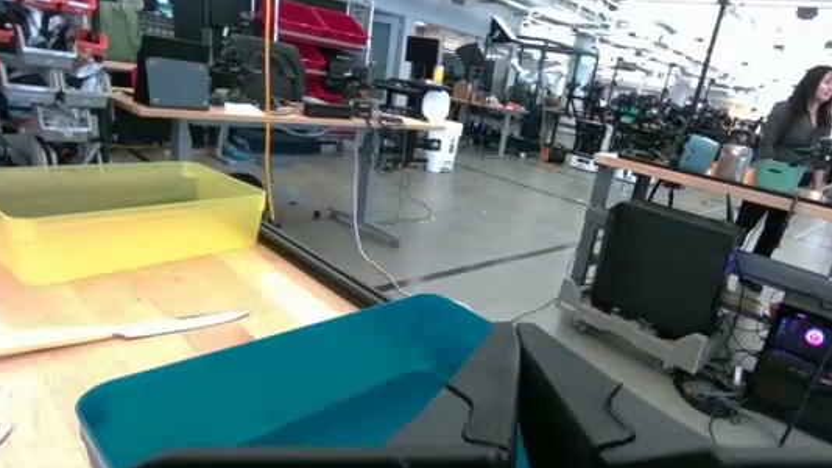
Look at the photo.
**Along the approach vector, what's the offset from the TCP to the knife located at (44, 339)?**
23.6 cm.

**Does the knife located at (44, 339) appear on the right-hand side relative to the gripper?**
No.

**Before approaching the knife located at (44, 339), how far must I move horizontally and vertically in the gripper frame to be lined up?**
Left: 32.9 cm; down: 13.6 cm.

